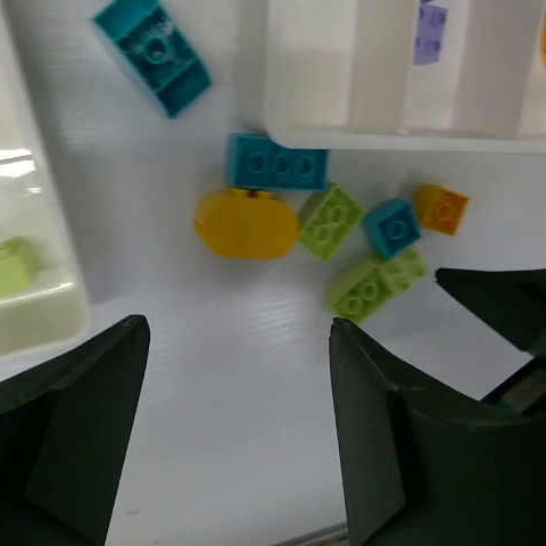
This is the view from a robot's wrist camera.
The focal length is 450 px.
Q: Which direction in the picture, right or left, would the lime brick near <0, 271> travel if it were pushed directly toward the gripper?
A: right
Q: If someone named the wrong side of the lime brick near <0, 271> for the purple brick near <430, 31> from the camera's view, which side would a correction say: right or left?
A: right
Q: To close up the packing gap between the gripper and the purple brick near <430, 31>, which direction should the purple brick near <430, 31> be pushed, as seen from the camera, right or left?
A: left
